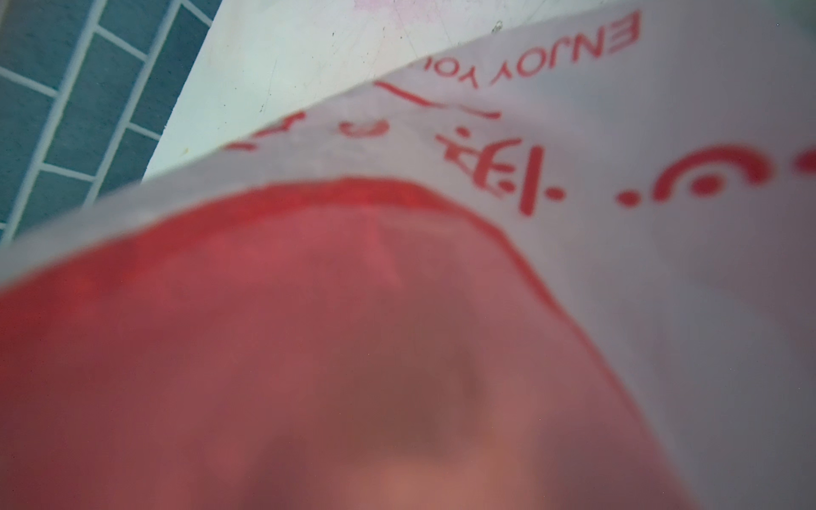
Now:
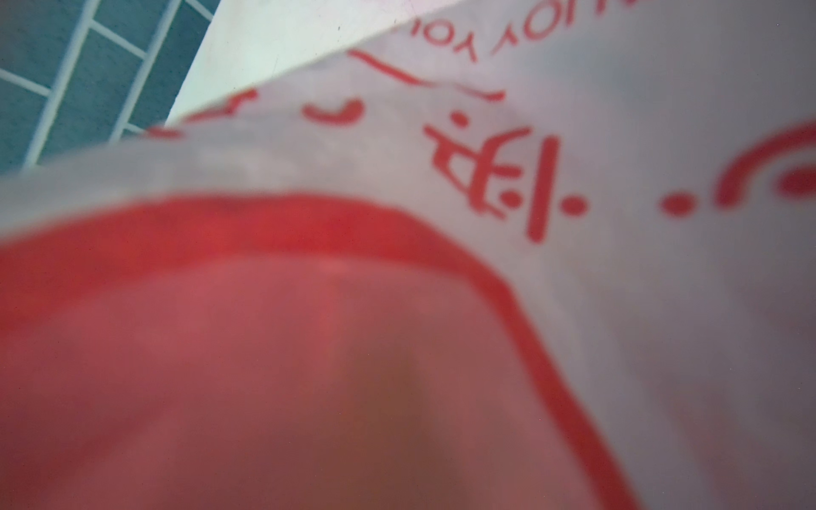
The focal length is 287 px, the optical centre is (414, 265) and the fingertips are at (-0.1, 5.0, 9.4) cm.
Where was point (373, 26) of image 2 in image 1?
[365, 33]
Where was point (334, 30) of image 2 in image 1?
[329, 36]
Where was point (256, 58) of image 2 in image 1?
[256, 61]
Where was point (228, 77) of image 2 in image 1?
[229, 78]
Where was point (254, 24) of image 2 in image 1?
[253, 29]
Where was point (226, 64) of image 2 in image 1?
[227, 66]
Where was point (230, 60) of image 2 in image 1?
[230, 62]
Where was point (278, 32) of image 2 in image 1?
[276, 37]
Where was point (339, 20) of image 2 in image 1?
[333, 26]
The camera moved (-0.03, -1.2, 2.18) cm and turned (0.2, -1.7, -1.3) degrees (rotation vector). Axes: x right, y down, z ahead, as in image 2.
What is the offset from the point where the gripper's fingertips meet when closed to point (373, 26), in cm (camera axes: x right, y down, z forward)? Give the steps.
Match in image 1: (365, 33)
Lens distortion: small
Without the rotation = (365, 33) rotated by (-0.2, 1.7, 1.3) degrees = (379, 35)
Parallax in y = 35 − 26 = 9 px, too small to triangulate
Depth ≈ 15.9 cm
Right of the camera ≈ -2.3 cm
Down from the camera ≈ -12.5 cm
From the fingertips = (right, down, depth) − fingertips = (-2.3, -12.5, 15.9) − (-0.1, 5.0, 9.4) = (-2.2, -17.5, 6.5) cm
Between the fingers? no
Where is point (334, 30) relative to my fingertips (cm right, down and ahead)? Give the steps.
Match in image 1: (329, 36)
Lens distortion: small, but non-square pixels can throw off triangulation
Depth ≈ 17.3 cm
Right of the camera ≈ -4.8 cm
Down from the camera ≈ -13.3 cm
From the fingertips = (right, down, depth) − fingertips = (-4.8, -13.3, 17.3) − (-0.1, 5.0, 9.4) = (-4.7, -18.3, 7.9) cm
Between the fingers? no
